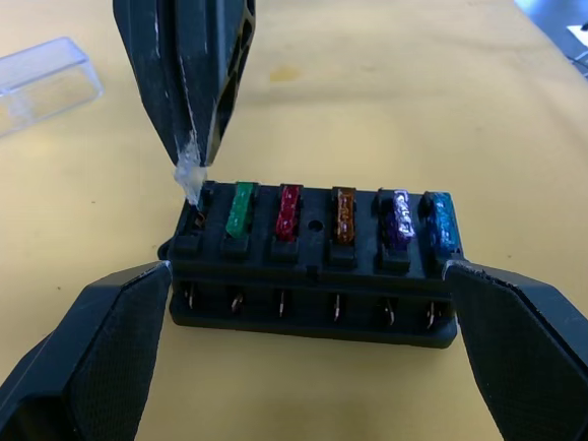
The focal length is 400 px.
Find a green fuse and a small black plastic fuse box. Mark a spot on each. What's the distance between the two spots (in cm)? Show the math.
Green fuse: at (242, 205), depth ~ 13.2 cm
Small black plastic fuse box: at (366, 290), depth ~ 12.2 cm
Difference across the image ~ 4.7 cm
Depth difference = 13.2 - 12.2 = 1.0 cm
Total distance = sqrt(difference across the image**2 + depth difference**2) = sqrt(4.7**2 + 1.0**2) = 4.8 cm
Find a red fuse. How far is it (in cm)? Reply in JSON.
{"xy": [286, 221], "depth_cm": 12.6}
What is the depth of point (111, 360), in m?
0.067
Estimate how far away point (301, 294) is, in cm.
12.9
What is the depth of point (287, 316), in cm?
13.3
